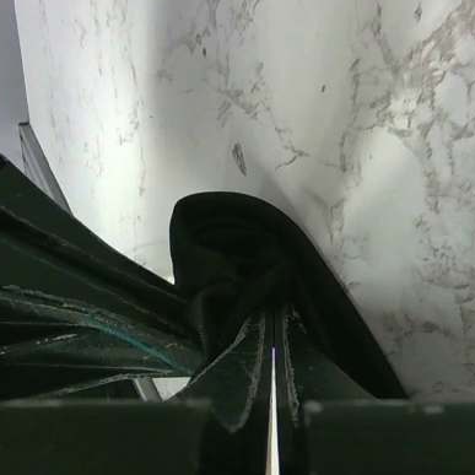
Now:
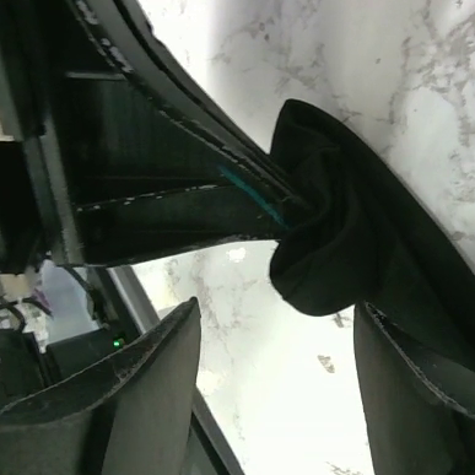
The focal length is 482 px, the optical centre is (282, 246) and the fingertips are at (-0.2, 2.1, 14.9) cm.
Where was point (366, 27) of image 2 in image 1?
[307, 43]
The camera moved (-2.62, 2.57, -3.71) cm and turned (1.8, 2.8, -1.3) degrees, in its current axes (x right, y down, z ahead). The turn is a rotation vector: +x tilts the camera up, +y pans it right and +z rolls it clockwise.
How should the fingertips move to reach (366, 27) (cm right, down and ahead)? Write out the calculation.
Same point in image 1: (307, 43)
Lens distortion: small
Without the rotation = (307, 43) rotated by (-1.8, -2.8, 1.3) degrees = (288, 61)
Disparity in x = 288 - 366 = -78 px
Pixels from centre = 288 - 282 = 6 px
Depth = (focal length × move right - pixels from centre × move ahead) / disparity = (482 × (-2.62) - 6 × (-3.71)) / (-78) = (-1262.84 - (-22.26)) / (-78) = -1240.58 / (-78) = 15.9 cm
Right of the camera = (x - centre x) × depth / focal length = (366 - 282) × 15.9 / 482 = 2.8 cm
Down from the camera = (y - centre y) × depth / focal length = (27 - 246) × 15.9 / 482 = -7.2 cm
Offset = (right, down, depth) - fingertips = (2.8, -7.2, 15.9) - (-0.2, 2.1, 14.9) = (3.0, -9.3, 1.0) cm
Between the fingers? no
